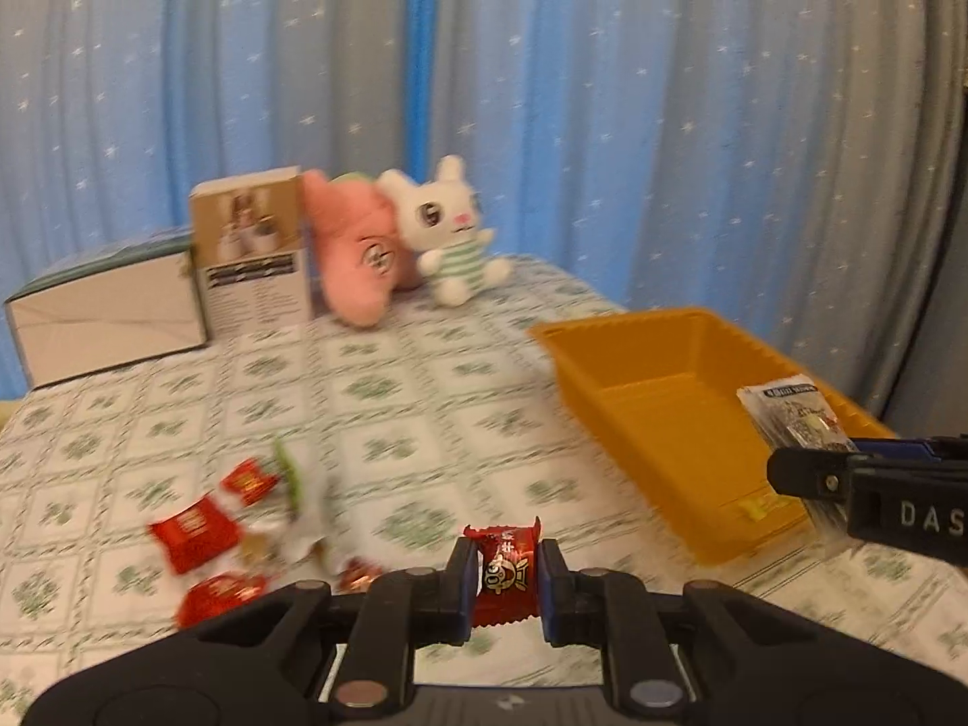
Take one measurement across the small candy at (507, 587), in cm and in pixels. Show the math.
Real size ≈ 2.8 cm
Edges: (501, 526), (511, 621)
Size in pixels = sqrt((511 - 501)^2 + (621 - 526)^2) = 96 px
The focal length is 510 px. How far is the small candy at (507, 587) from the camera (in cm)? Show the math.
Depth = focal length * real size / size in pixels = 510 * 2.8 / 96 = 14.9 cm
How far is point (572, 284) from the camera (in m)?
0.70
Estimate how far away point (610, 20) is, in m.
0.64
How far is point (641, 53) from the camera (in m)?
0.67
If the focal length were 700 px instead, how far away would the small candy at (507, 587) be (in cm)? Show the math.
Depth = focal length * real size / size in pixels = 700 * 2.8 / 96 = 20.4 cm
